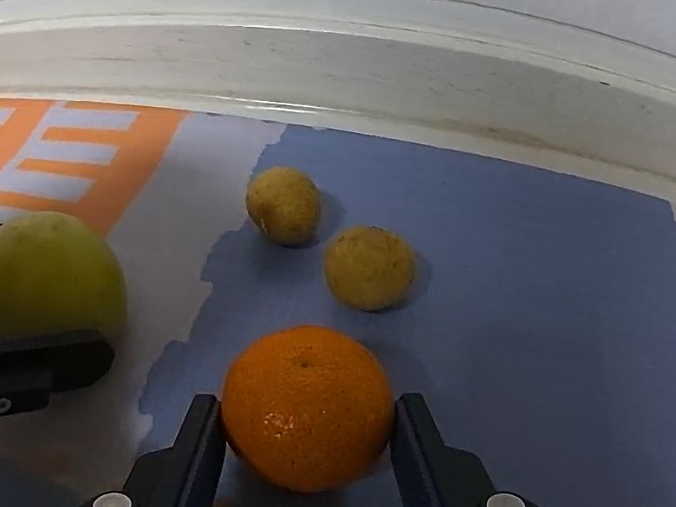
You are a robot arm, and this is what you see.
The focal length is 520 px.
**Which direction, left or right, is a sideways-moving arm going if it passes over the yellow-green fruit near 44,275 before the yellow fruit near 282,203?
A) right B) left**
A) right

**With a horizontal ruler's zero at the left edge of the photo, which has the larger reading, the yellow fruit near 282,203 or the yellow-green fruit near 44,275?
A) the yellow-green fruit B) the yellow fruit**
B) the yellow fruit

